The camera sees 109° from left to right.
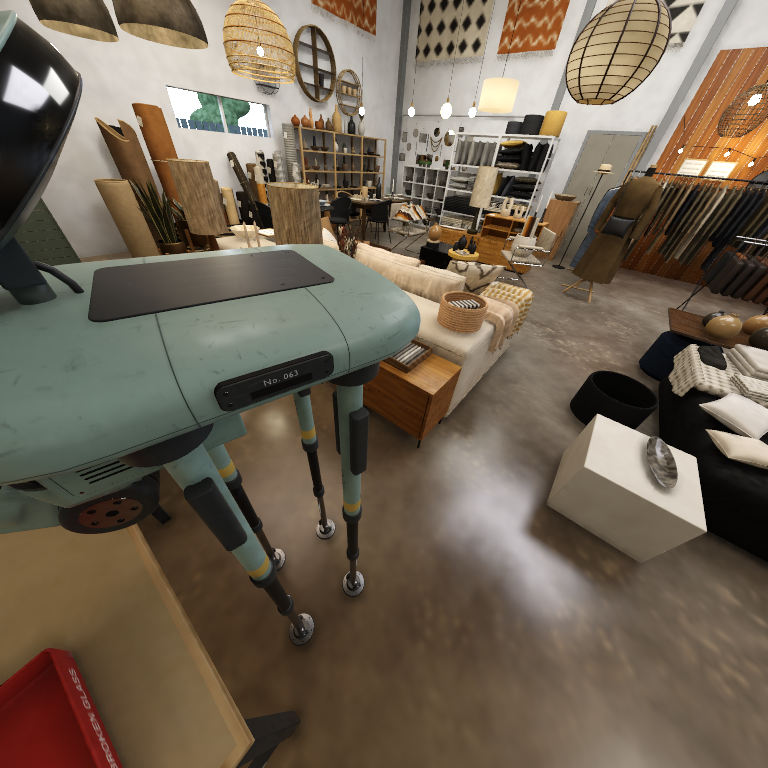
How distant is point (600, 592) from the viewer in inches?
49.36

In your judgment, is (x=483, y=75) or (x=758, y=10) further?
(x=483, y=75)

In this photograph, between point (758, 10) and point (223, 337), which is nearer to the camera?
point (223, 337)

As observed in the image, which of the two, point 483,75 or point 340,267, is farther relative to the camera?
point 483,75

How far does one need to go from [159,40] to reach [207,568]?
350.6 cm

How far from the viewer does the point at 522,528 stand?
1450 millimetres

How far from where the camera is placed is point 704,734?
953 mm

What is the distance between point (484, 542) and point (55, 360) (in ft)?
5.35

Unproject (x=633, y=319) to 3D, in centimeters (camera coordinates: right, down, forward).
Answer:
(342.8, -88.6, 369.7)

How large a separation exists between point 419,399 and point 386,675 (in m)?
1.14

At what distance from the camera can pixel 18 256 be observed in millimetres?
241

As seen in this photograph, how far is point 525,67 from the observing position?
5.27 metres

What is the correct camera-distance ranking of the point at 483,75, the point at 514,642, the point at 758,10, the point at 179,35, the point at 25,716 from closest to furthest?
1. the point at 25,716
2. the point at 514,642
3. the point at 179,35
4. the point at 758,10
5. the point at 483,75

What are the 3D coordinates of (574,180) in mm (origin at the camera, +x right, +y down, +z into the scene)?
(3918, -4185, 5534)

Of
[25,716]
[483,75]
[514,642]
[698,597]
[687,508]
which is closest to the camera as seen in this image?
[25,716]

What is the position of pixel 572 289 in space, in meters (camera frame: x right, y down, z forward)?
(3.121, -1.565, 4.455)

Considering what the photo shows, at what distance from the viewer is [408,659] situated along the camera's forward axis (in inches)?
40.99

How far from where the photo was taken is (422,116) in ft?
22.07

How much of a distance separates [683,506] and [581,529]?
45.3 centimetres

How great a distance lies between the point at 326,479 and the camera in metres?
1.58

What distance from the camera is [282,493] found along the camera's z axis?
4.920 ft

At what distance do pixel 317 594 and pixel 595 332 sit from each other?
391.4 cm

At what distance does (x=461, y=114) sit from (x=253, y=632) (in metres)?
9.17
